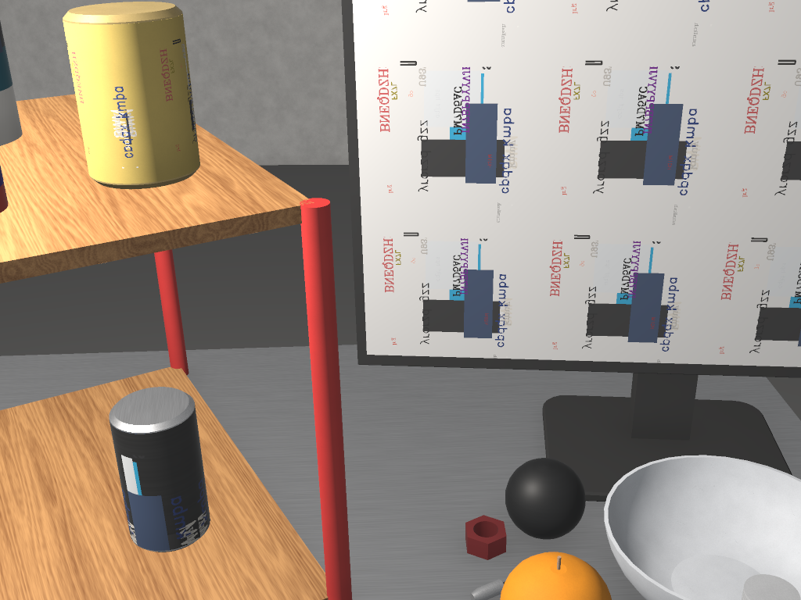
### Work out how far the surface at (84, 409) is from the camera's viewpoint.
947 mm

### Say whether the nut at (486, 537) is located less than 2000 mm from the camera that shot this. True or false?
true

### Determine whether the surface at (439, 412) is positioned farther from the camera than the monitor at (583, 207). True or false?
true

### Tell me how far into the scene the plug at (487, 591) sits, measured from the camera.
698 mm

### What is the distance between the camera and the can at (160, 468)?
705 mm

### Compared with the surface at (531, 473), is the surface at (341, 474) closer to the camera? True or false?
true

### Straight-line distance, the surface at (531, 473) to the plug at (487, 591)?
102 mm

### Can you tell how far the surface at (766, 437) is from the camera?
879 mm

